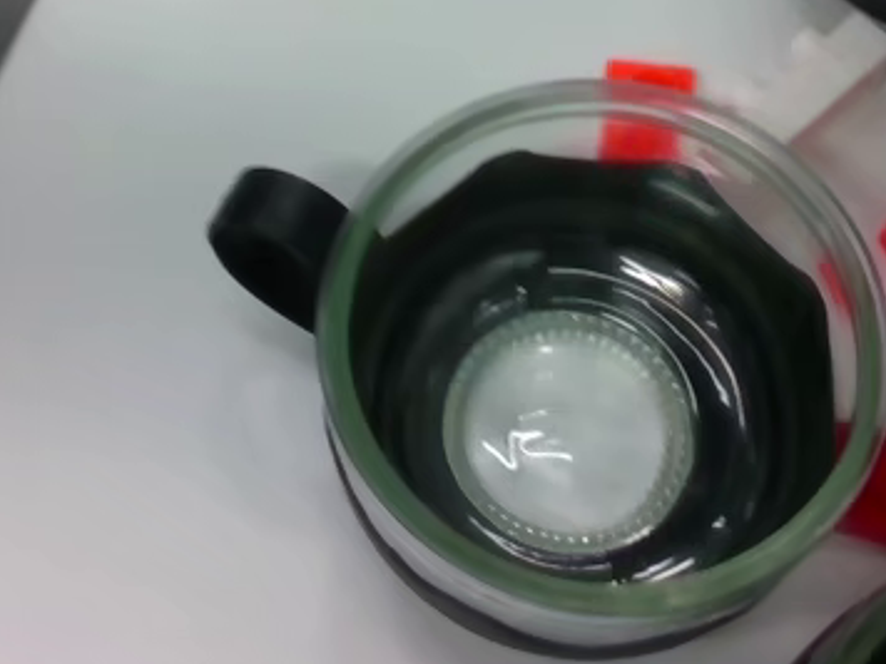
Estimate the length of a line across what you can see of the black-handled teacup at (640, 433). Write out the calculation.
Physical size ≈ 7.6 cm
Endpoints: (464, 109), (737, 612)
Apparent size = √((737 - 464)² + (612 - 109)²) = 572 px
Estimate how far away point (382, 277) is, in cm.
21.6
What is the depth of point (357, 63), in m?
0.267
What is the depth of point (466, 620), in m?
0.212
